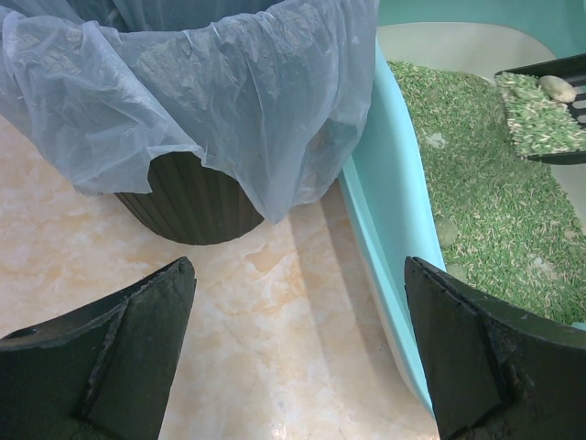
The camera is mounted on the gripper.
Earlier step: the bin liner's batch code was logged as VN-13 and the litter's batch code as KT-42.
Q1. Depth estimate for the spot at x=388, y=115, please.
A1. 11.3 inches

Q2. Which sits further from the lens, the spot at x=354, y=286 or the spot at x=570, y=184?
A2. The spot at x=570, y=184

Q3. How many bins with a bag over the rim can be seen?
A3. There is one bin with a bag over its rim.

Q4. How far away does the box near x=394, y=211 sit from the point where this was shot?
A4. 11.3 inches

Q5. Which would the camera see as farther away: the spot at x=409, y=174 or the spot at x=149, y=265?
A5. The spot at x=149, y=265

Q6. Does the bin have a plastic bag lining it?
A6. Yes, a plastic bag lines the bin and hangs over its rim.

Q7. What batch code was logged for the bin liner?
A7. The bin liner's batch code was logged as VN-13.

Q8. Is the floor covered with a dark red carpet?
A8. No, the floor is a pale beige, marbled hard surface, not a dark red carpet.

